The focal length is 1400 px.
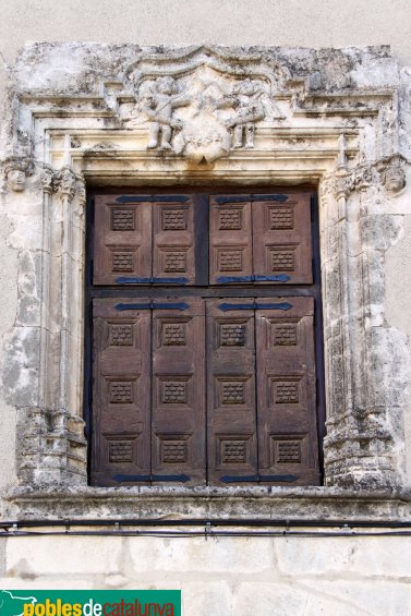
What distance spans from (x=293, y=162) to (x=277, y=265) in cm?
59

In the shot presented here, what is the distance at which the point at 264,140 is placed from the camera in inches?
308

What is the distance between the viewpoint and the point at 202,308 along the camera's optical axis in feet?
25.3

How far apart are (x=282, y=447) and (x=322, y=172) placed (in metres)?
1.58

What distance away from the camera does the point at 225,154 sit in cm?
777

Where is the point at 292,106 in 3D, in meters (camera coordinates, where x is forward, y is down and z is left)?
(7.83, -1.13, -0.49)

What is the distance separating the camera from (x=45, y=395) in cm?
736

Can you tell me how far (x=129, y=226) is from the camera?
310 inches

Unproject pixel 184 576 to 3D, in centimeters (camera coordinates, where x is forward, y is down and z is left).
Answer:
(689, 133, 10)

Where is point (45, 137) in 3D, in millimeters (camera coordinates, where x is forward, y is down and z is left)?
(7767, -947, 892)

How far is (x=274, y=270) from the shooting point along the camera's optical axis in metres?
7.78

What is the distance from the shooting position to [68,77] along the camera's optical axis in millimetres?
7846

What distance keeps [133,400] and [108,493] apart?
739 mm

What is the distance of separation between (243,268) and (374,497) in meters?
1.56

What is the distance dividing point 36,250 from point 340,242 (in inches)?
65.3

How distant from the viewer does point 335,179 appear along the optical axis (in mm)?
7782

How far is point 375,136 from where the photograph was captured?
7795 mm

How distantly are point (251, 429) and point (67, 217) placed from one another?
5.04ft
